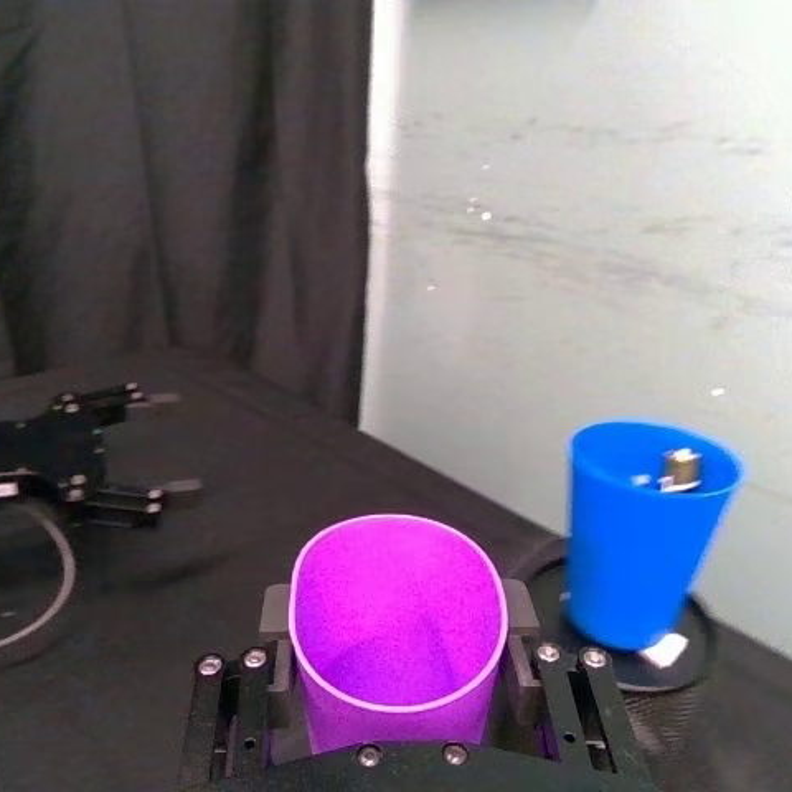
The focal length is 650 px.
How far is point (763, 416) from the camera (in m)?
0.65
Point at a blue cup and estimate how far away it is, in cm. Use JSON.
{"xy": [639, 540], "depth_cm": 24.1}
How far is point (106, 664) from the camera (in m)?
0.38
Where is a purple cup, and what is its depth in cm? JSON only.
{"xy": [398, 598], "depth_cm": 17.0}
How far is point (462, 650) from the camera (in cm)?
16.5
